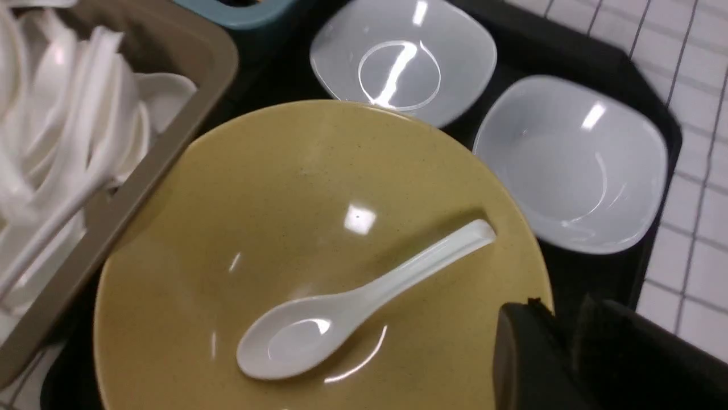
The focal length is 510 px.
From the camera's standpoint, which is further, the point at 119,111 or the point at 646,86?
the point at 646,86

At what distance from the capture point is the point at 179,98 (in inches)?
13.71

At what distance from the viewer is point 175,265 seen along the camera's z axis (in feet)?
1.001

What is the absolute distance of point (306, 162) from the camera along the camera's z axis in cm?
33.5

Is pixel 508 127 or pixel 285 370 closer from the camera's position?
pixel 285 370

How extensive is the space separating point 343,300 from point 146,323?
114 mm

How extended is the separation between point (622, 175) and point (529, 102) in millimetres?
90

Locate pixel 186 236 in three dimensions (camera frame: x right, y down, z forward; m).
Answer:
(-0.108, 0.015, 0.310)

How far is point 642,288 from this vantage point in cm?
37.2

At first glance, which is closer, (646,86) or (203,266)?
(203,266)

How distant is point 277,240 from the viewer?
1.120 ft

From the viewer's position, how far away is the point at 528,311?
0.106 meters

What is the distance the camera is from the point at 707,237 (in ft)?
1.284

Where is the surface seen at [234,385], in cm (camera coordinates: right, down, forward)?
(-7.8, 10.4, 30.7)

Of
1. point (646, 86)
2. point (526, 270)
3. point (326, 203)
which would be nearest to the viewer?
point (526, 270)

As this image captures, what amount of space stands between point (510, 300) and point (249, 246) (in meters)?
0.165

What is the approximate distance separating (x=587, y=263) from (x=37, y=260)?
1.170ft

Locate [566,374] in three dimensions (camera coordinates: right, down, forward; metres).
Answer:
(0.033, 0.027, 0.086)

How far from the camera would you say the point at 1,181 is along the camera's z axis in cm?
30.1

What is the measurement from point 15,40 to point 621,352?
38.1 cm

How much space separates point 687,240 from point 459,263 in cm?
20.0

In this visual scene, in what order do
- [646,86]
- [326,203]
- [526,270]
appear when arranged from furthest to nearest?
[646,86]
[326,203]
[526,270]

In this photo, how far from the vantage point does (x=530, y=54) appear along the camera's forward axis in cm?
44.6
